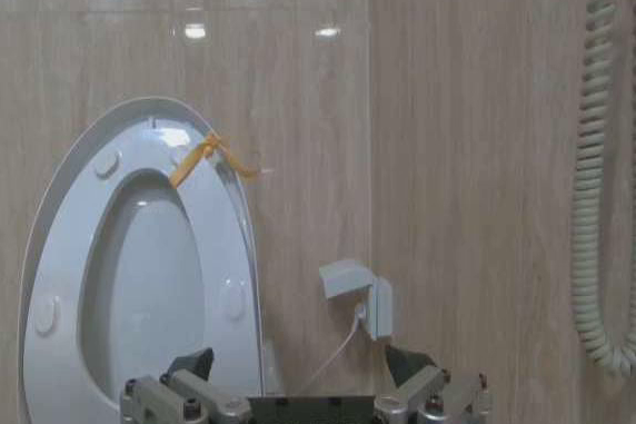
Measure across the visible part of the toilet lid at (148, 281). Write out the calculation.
Real span ≈ 36.1 cm
Edges: (21, 286), (256, 278)
Span in pixels = √((256 − 21)² + (286 − 278)²) = 235 px
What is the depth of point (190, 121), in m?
0.631
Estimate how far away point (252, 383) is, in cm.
56.8
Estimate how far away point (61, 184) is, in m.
0.593
